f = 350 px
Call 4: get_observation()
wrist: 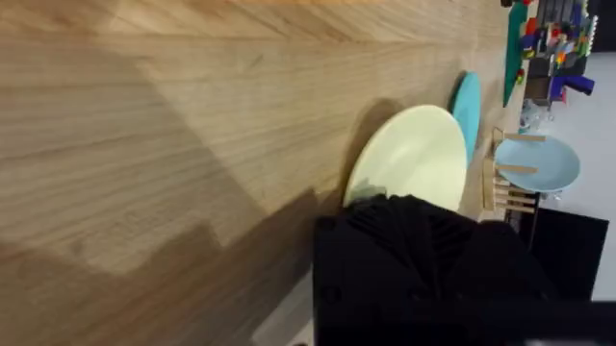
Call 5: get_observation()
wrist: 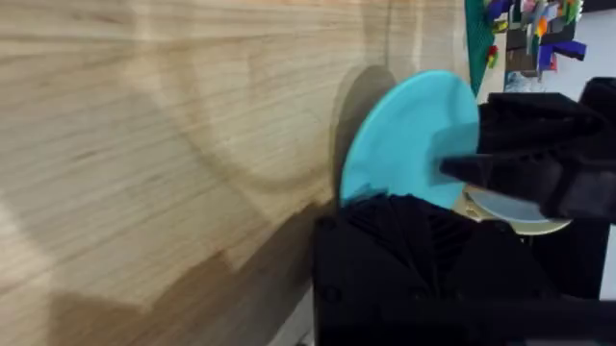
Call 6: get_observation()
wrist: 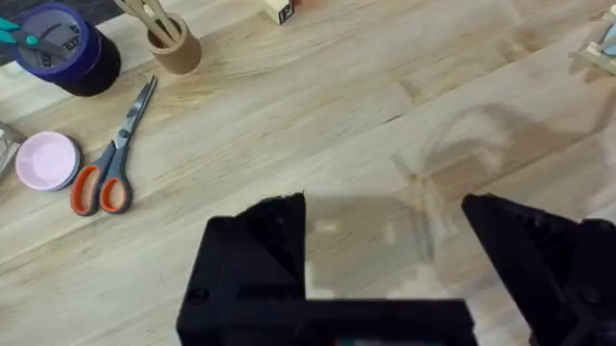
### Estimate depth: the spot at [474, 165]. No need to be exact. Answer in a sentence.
The camera is 18 in from the spot at [474, 165].

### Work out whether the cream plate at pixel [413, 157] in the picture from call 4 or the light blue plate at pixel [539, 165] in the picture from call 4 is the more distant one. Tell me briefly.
Probably the light blue plate.

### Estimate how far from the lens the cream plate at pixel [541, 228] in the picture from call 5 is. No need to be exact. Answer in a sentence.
I'd say 14 in.

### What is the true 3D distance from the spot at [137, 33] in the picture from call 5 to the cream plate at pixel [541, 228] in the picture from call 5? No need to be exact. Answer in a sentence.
I'd say 15 in.

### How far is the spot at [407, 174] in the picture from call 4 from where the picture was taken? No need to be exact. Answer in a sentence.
The spot at [407, 174] in the picture from call 4 sits about 8 in away.

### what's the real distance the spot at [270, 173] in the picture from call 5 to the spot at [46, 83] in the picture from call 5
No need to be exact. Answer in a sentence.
They're about 3 in apart.

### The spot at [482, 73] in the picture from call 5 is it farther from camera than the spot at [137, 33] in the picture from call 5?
yes

